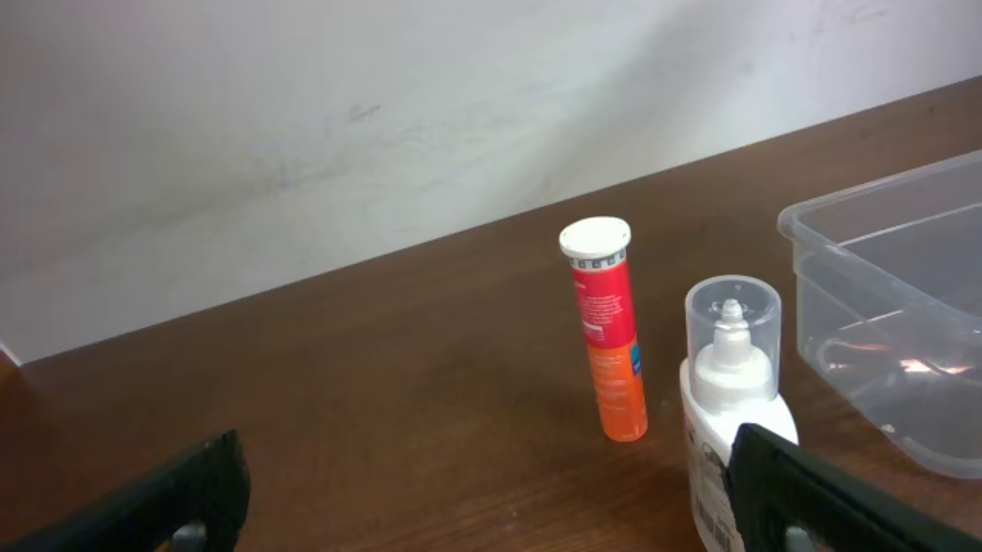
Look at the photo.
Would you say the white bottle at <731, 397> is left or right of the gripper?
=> Relative to the end effector, the white bottle at <731, 397> falls on the right.
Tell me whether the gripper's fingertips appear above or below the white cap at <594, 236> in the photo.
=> The gripper's fingertips appear below the white cap at <594, 236> in the photo.
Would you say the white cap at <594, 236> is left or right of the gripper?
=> Relative to the end effector, the white cap at <594, 236> falls on the right.
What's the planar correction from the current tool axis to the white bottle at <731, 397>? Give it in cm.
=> Aligning the claw with the white bottle at <731, 397> in the gripper frame takes 8.7 centimeters right and 4.6 centimeters down.
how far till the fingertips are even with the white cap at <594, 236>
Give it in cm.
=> For the fingertips to be even with the white cap at <594, 236>, the arm must advance 15.4 centimeters.
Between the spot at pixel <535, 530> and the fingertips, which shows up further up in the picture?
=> The fingertips are further up in the picture.
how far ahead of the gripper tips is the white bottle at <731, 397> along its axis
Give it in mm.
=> The approach depth from the fingertips to the white bottle at <731, 397> is about 72 millimeters.
